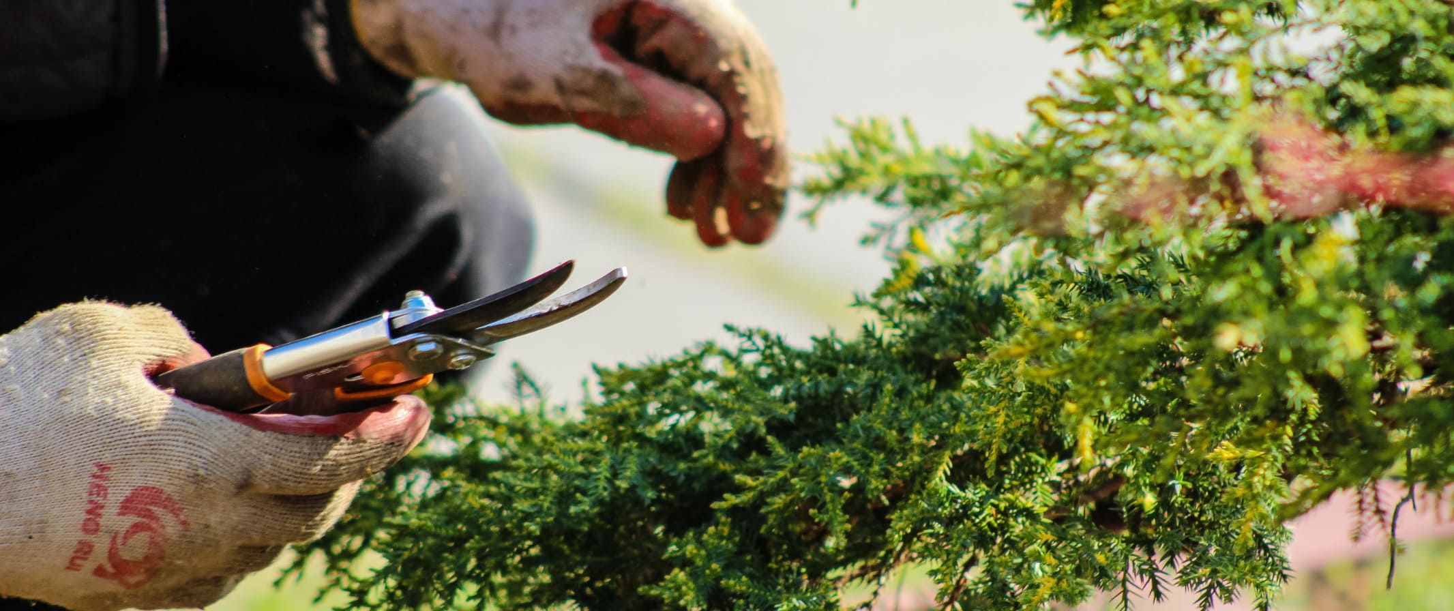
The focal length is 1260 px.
**What's the biggest dimension of the shear blade at x=492, y=306?**
0.060 meters

**Find the depth of the pruning shears.**
0.394 meters

**In the actual world, the pruning shears at x=387, y=348 is how far from the shear blade at x=492, y=306?**
0.035 meters

